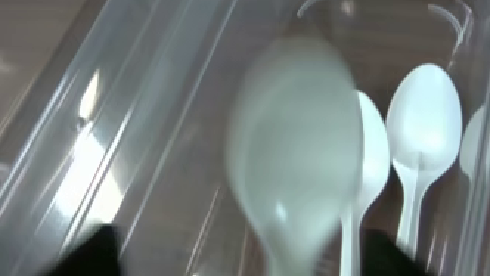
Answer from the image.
You're trying to reach the white spoon @ (295, 132). Move left or right? Right.
Tell me whether the jaws would still fall short of the white spoon @ (295, 132) once pushed 2 inches along their axis. Reply YES or NO. YES.
